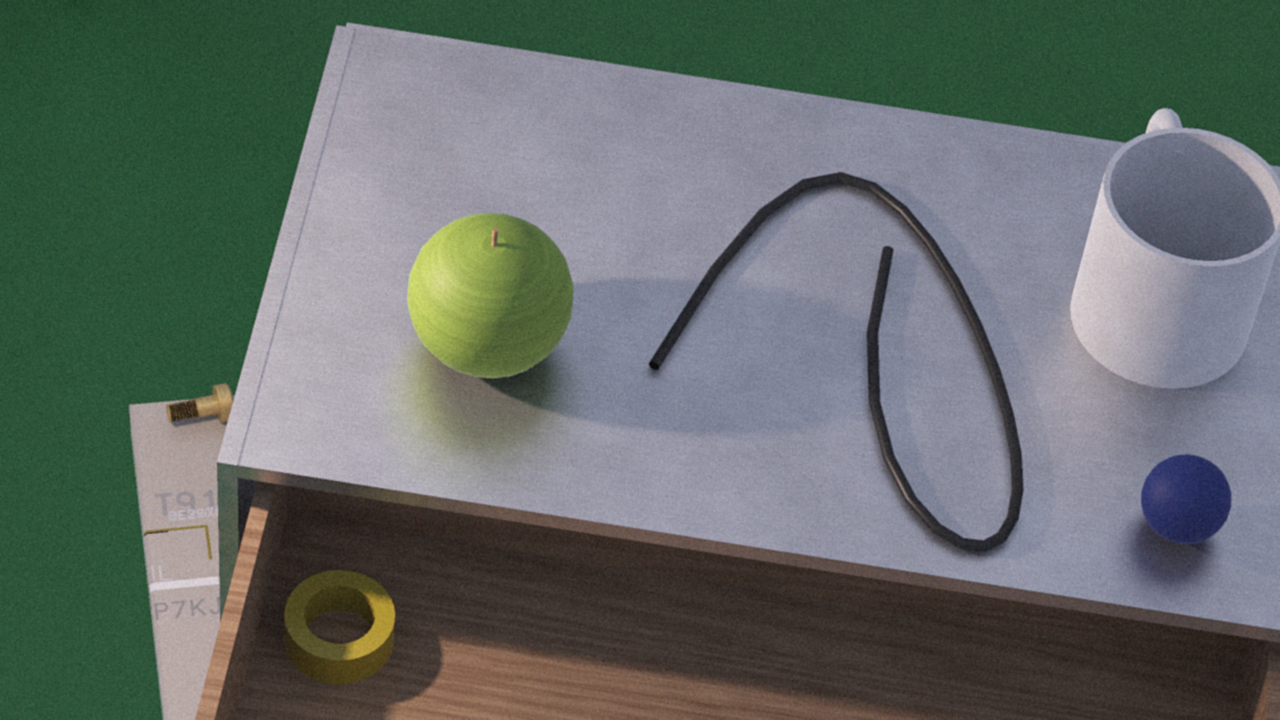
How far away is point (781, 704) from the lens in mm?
1612

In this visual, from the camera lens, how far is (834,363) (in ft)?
5.368

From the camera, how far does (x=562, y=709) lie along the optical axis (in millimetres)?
1601

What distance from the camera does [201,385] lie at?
3.132m

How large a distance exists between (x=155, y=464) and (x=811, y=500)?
64.1cm

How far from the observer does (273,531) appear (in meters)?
1.618

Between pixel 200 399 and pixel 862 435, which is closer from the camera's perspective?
pixel 862 435

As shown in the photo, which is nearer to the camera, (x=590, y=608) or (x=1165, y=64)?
(x=590, y=608)

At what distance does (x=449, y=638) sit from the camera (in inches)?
63.82

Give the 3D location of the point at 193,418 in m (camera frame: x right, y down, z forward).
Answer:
(-0.267, 0.035, 2.126)

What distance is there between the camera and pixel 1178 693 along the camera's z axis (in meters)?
1.634

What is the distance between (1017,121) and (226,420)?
145.1cm

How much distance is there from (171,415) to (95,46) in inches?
52.33

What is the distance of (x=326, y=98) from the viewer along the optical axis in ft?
5.632

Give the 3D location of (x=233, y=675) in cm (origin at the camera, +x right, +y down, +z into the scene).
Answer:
(-17.8, 13.8, 155.6)

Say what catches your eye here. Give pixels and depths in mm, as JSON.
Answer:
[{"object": "ball", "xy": [1186, 499], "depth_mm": 1556}]

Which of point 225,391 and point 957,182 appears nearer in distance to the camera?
point 957,182

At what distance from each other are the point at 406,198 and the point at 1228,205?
385 millimetres
